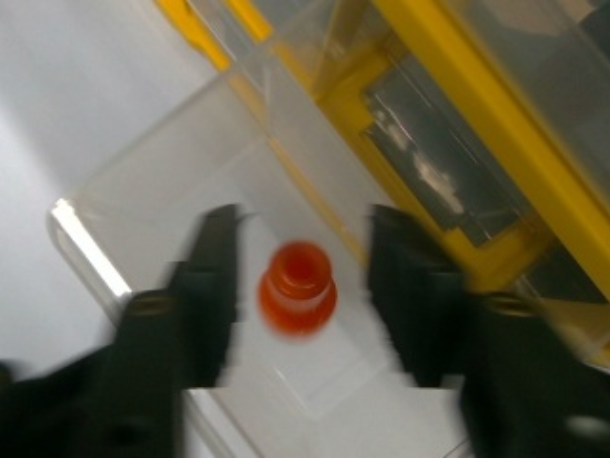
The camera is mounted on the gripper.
> Okay, the spot at (x=363, y=90) versus the spot at (x=328, y=378): which one's closer to the camera?
spot at (x=363, y=90)
> Estimate the distance from the camera to the spot at (x=378, y=378). (in cm) Leave out the unit.
31
> As seen in the photo, which lies farther from the camera: the spot at (x=151, y=325) or the spot at (x=471, y=184)?
spot at (x=471, y=184)
> From this vantage point, how far off is the spot at (x=410, y=405), in cm? Leave out the unit.
31
> I'm wondering how far the spot at (x=410, y=405) is from the spot at (x=471, y=184). (in cm) Leave out the unit.
18
> In this picture, how far from the camera is the spot at (x=140, y=35), in cm? Leave out the unit.
31
